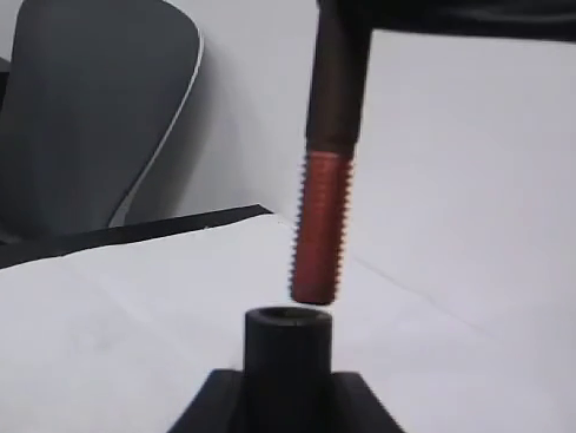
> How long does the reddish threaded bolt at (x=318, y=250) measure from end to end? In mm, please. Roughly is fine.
roughly 26 millimetres
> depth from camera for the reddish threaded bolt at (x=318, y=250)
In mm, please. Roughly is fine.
roughly 98 millimetres
